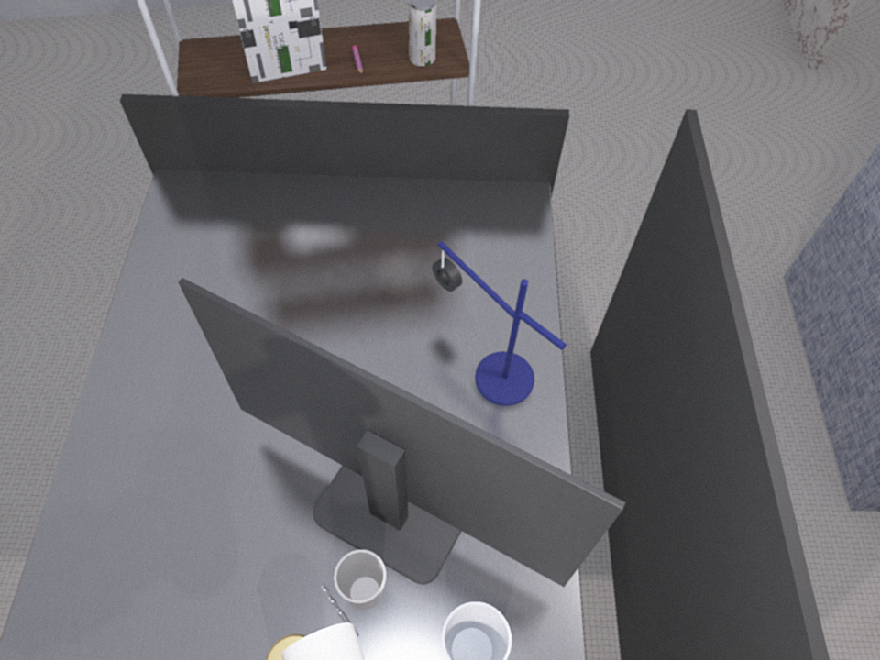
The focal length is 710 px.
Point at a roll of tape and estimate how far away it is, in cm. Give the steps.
Location: (447, 274)
Opposite edges: (438, 260), (456, 288)
Size in the image = sqrt((456 - 438)**2 + (288 - 260)**2) = 33 px
Real size ~ 5.5 cm
Distance = focal length * real size / size in the image = 710 * 5.5 / 33 = 118.3 cm
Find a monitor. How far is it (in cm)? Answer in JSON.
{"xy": [402, 457], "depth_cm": 89.2}
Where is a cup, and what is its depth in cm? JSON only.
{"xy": [360, 578], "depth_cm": 106.8}
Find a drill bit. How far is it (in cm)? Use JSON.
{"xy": [338, 609], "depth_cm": 104.2}
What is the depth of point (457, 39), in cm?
150.8
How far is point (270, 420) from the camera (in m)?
1.089
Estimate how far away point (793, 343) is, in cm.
217.3
